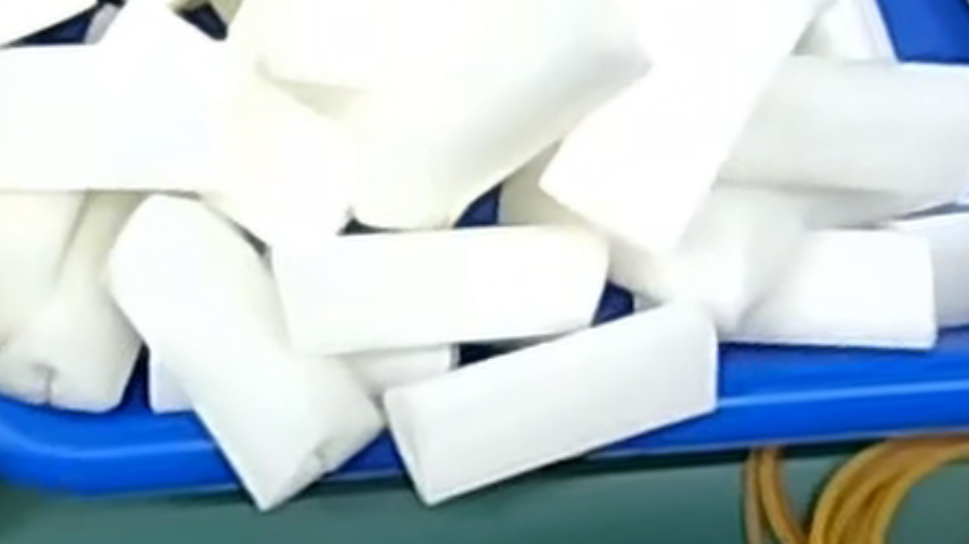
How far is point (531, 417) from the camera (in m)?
0.235
